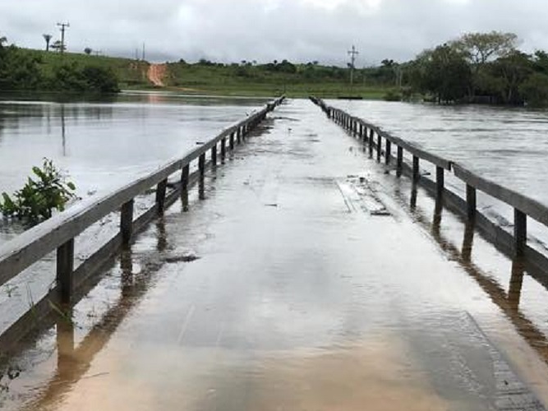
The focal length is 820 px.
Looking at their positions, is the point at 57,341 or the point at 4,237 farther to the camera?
the point at 4,237

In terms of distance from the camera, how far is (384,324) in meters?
6.01

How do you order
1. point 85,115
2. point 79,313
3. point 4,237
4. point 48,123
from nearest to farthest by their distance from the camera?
point 79,313, point 4,237, point 48,123, point 85,115

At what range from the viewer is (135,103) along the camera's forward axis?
6299cm

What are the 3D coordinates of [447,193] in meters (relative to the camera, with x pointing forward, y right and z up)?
(13.33, 2.82, 0.19)

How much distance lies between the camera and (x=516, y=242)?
8.73 meters

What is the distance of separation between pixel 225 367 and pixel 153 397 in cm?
62

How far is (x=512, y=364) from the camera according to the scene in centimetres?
524

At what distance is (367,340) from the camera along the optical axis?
5624 mm

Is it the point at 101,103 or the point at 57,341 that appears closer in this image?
the point at 57,341

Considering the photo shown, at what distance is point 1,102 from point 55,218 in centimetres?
5456

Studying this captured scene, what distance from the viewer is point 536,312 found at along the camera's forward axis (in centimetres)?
654

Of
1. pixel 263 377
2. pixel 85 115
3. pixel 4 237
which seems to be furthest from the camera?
pixel 85 115

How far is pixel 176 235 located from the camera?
379 inches

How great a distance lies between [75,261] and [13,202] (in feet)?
12.6

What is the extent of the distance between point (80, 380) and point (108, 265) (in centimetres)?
316

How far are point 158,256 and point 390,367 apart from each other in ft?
12.5

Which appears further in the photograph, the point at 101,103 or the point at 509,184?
the point at 101,103

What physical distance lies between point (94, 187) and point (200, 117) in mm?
27656

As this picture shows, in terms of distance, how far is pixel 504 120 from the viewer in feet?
173

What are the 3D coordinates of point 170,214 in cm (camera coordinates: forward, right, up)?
(1124, -142, -12)

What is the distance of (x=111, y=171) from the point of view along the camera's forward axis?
17513 millimetres

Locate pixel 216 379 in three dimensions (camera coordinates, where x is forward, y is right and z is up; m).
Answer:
(4.86, -0.34, -1.03)
